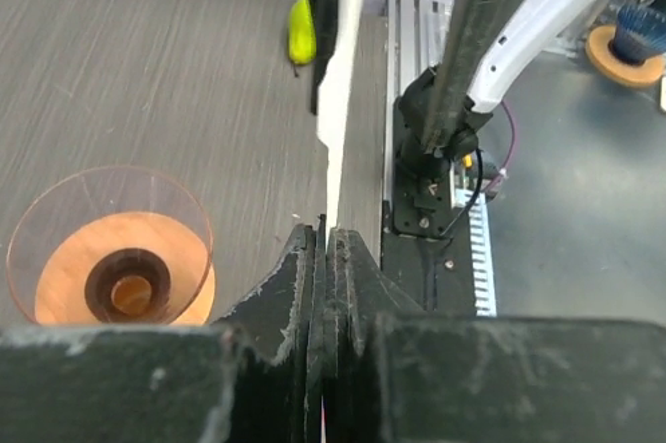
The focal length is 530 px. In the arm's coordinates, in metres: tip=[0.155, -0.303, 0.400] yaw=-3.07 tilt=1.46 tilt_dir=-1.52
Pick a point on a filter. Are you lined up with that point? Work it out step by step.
Filter: at (113, 248)
Spot straight below the gripper: (266, 429)
Offset right in the image ≈ -0.125 m
Offset up in the image ≈ 0.100 m
Image right, in the arm's axes = (cos(yaw), sin(yaw)) = (cos(-3.07), sin(-3.07)) = (-0.997, -0.072)
Image up, in the arm's axes = (-sin(yaw), cos(yaw)) = (0.072, -0.997)
Move = offset right * image right + offset up * image up = -0.125 * (-0.997, -0.072) + 0.100 * (0.072, -0.997) = (0.132, -0.091) m
Goal = tip + move = (0.155, -0.303) + (0.132, -0.091) = (0.287, -0.394) m
Distance to move = sqrt(0.132^2 + (-0.091)^2) = 0.160 m
Lined up (within 0.02 m)? 0.160 >= 0.02, so no
